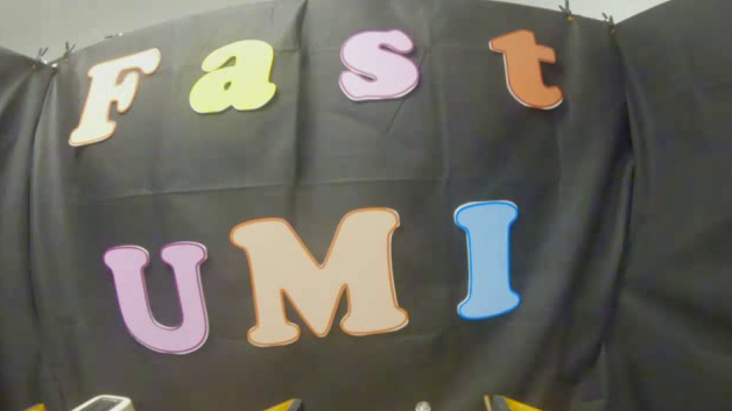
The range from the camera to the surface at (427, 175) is 82.0 centimetres.
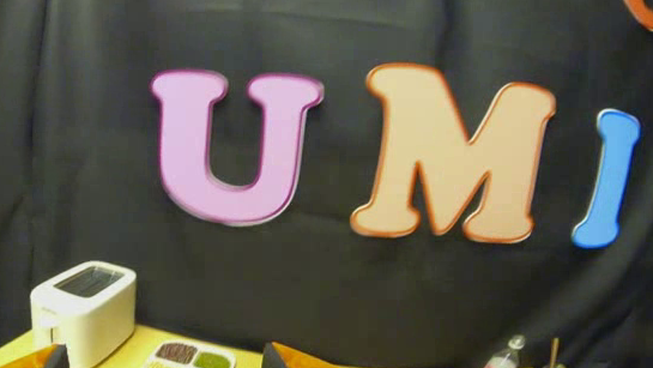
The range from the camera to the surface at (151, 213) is 65.2 centimetres.
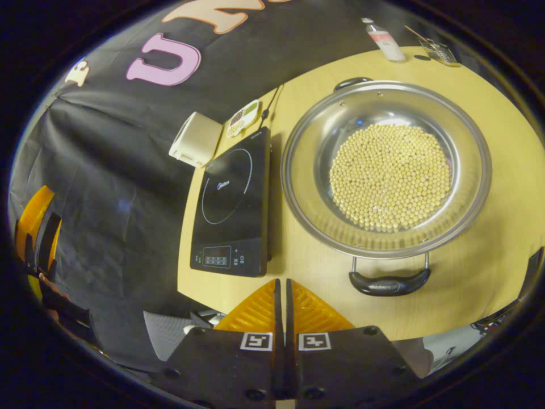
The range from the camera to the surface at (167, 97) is 51.4 centimetres.
